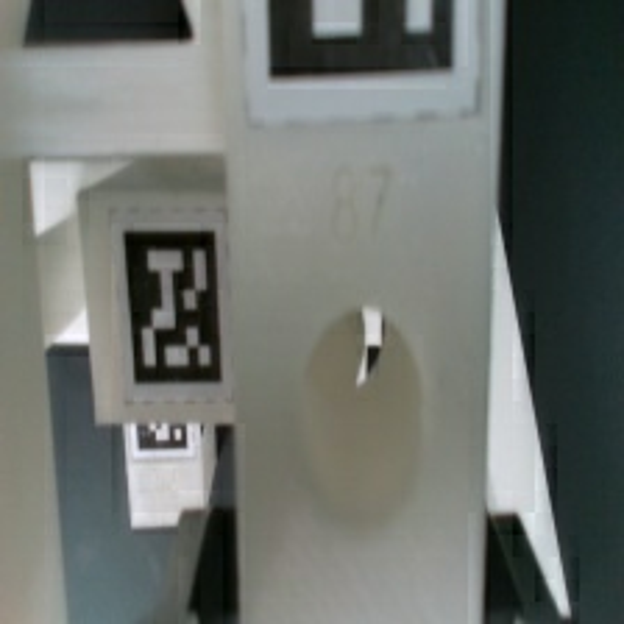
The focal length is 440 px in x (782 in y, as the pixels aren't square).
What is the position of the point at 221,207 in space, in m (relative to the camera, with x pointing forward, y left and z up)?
(0.094, 0.020, 0.012)

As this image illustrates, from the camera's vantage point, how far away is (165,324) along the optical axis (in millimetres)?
98

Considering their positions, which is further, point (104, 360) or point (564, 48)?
point (564, 48)

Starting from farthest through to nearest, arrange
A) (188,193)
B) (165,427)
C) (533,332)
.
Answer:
(533,332)
(165,427)
(188,193)

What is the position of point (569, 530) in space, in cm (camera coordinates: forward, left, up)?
(21.4, -12.3, -6.1)

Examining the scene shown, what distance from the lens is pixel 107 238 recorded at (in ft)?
0.314

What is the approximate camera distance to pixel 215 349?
0.100 metres

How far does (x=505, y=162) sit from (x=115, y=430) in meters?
0.190

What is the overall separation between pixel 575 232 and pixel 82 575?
25.2cm

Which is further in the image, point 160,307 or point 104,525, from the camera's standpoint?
point 104,525

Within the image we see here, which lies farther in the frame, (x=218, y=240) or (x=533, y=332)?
(x=533, y=332)

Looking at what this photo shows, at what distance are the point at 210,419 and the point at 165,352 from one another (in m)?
0.013

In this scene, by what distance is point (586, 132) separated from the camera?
0.183 metres

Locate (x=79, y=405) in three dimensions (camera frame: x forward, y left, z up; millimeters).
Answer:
(210, 113, -26)

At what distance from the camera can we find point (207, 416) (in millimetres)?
103

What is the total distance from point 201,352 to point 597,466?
196mm

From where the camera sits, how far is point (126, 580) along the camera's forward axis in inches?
8.89

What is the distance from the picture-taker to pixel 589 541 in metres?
0.215

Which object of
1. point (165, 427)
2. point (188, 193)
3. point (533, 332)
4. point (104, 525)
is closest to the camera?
point (188, 193)

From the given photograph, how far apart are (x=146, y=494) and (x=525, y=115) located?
180 millimetres

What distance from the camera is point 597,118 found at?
7.18 inches

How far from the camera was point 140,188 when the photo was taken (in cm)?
9.4

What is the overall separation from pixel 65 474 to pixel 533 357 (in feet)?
0.735
